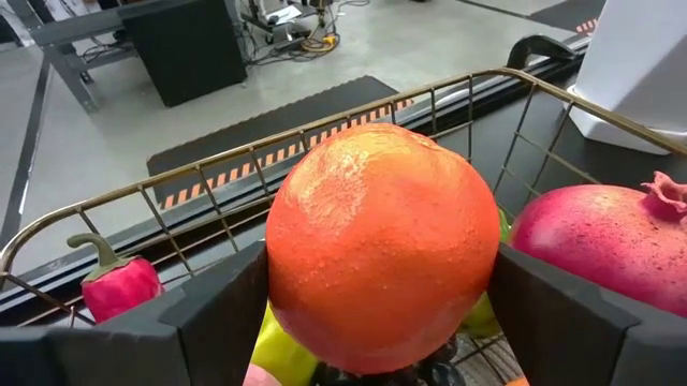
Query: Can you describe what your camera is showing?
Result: A round orange fruit is held between two dark gripper fingers over a wire basket containing other produce, with a grey floor and equipment behind it.
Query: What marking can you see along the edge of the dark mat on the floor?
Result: The mat has orange and dark diagonal stripes along its edge.
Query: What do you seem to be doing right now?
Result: I seem to be picking a round orange fruit out of a wire basket or placing it in.
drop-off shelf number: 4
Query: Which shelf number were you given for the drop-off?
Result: Shelf number 4
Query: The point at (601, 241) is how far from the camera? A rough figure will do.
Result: ~13 cm.
